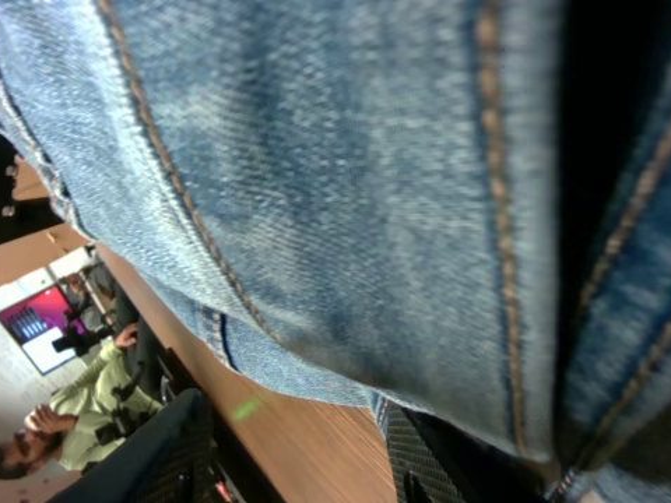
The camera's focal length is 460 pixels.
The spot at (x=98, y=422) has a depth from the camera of 219 cm.
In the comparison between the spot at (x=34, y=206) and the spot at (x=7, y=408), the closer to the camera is the spot at (x=34, y=206).
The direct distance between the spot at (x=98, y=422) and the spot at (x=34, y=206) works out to 239 cm.
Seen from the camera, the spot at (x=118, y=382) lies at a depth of 231 cm.
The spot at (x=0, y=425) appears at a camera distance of 287 cm.
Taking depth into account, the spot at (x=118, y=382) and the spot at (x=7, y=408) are 129 cm apart.
